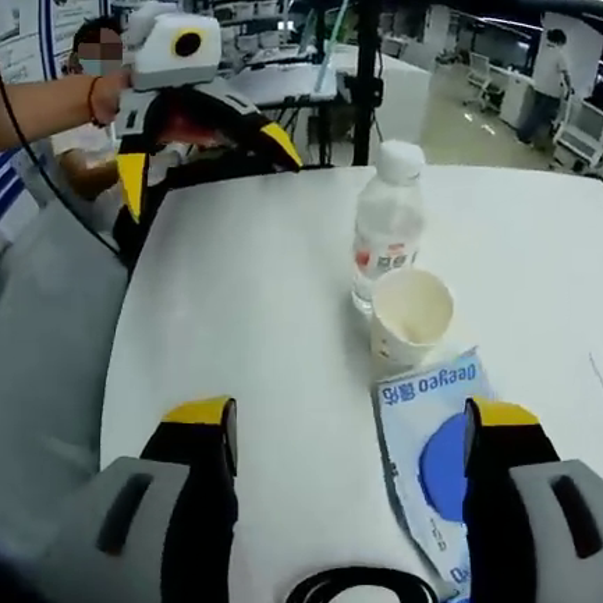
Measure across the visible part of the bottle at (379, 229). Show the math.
Physical size ≈ 5.5 cm
Edge pixels: (353, 227), (421, 234)
Apparent size = √((421 - 353)² + (234 - 227)²) = 68 px
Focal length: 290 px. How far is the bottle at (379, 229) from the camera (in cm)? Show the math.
Distance = focal length × physical size / apparent size = 290 × 5.5 / 68 = 23.5 cm
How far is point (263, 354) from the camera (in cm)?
27.4
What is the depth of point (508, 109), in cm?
306.3
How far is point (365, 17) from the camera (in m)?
0.401
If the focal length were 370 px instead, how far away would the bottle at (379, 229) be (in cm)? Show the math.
Distance = focal length × physical size / apparent size = 370 × 5.5 / 68 = 29.9 cm
